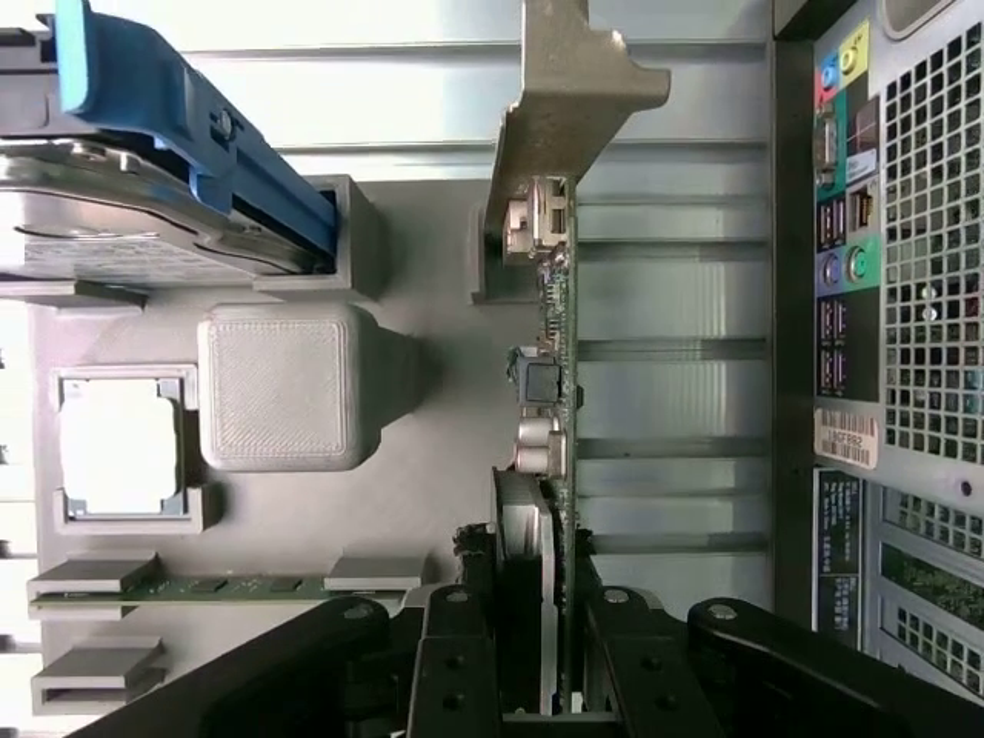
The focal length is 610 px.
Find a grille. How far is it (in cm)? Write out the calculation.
Pixel: (934, 352)
Opposite edges: (933, 53), (935, 454)
Apparent size = √((935 − 933)² + (454 − 53)²) = 401 px
Actual size ≈ 11.1 cm
Depth = focal length × actual size ÷ apparent size = 610 × 11.1 ÷ 401 = 16.9 cm
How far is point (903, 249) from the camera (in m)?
0.179
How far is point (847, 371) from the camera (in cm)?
20.7
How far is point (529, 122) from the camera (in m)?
0.108
